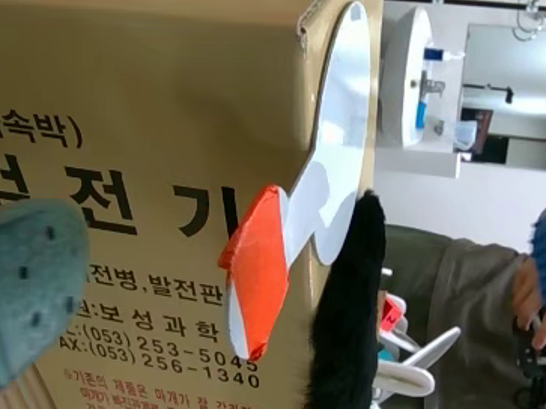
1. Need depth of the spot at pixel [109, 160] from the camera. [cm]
14.5
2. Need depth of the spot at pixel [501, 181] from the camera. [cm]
240.1
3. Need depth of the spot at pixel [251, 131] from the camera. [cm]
12.7
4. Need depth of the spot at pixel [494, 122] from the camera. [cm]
249.6
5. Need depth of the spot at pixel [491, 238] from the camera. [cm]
242.5
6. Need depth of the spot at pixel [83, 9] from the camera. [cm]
12.4
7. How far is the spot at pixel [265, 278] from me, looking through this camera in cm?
10.5
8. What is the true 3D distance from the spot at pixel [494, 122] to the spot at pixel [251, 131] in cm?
258.7
